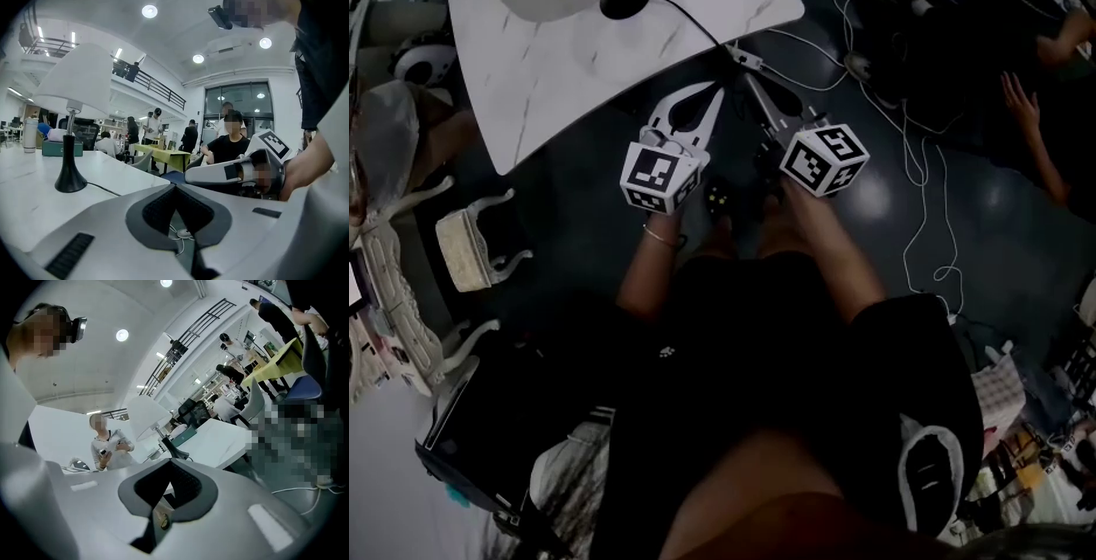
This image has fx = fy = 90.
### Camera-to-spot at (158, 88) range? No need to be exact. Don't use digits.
twelve feet

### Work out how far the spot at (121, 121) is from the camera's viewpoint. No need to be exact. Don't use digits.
nine feet

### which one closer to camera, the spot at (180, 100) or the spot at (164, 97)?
the spot at (164, 97)

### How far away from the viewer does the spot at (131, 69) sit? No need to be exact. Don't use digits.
nine feet

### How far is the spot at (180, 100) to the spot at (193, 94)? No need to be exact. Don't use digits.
three feet

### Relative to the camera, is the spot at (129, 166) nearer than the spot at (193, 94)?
yes

